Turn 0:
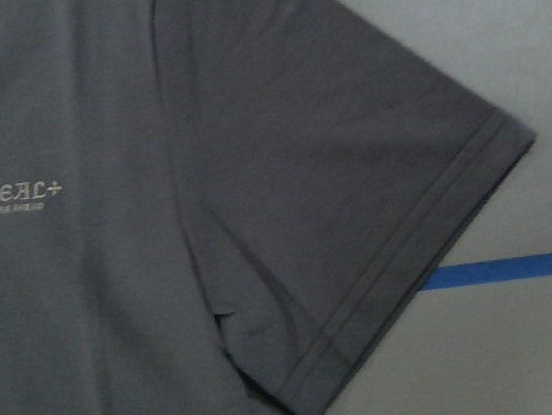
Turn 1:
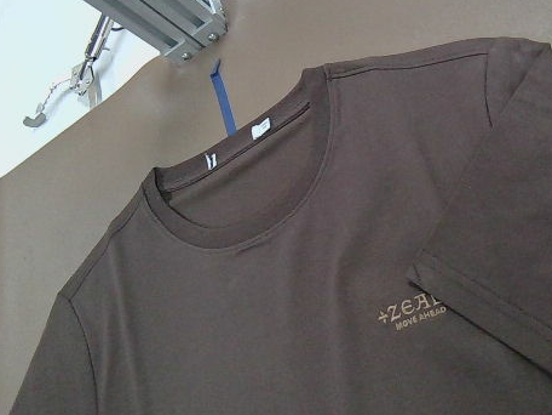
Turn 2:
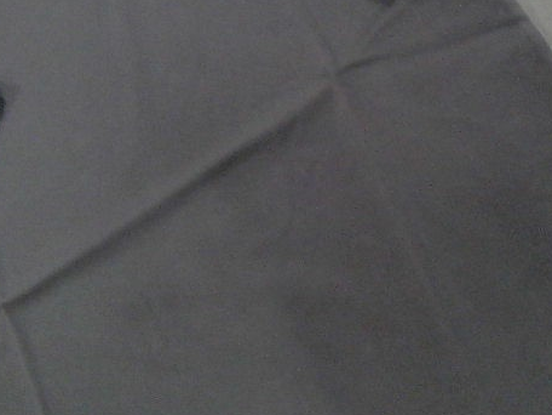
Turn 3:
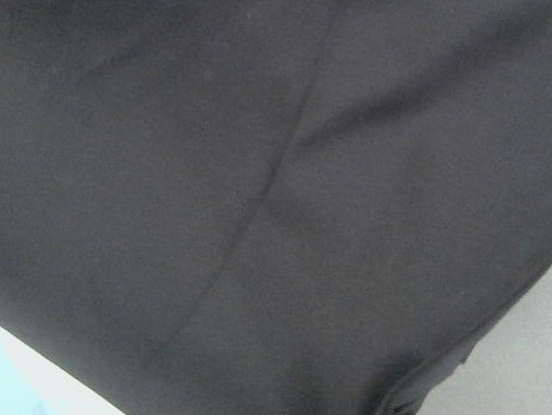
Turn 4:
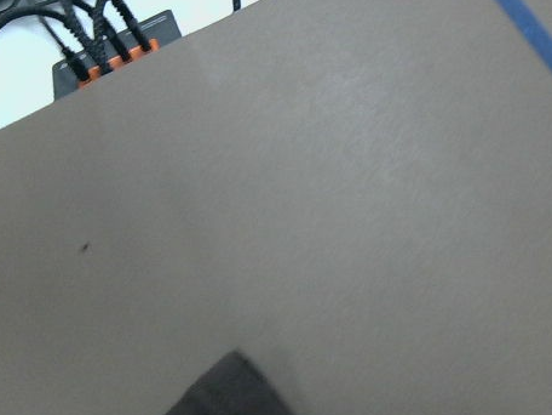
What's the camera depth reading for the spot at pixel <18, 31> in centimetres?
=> ~44.5 centimeters.
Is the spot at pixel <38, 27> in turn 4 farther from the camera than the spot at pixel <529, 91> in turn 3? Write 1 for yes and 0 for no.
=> 1
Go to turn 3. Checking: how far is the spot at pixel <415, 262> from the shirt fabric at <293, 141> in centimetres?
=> ~6.8 centimeters.
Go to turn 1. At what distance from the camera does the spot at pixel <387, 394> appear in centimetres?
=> ~36.1 centimeters.
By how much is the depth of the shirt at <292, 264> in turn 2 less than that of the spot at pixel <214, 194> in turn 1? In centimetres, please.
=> 15.3 centimeters.
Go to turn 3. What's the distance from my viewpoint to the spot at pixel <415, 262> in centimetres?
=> ~21.2 centimeters.
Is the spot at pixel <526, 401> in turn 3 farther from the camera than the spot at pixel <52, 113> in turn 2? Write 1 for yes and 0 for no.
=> 0
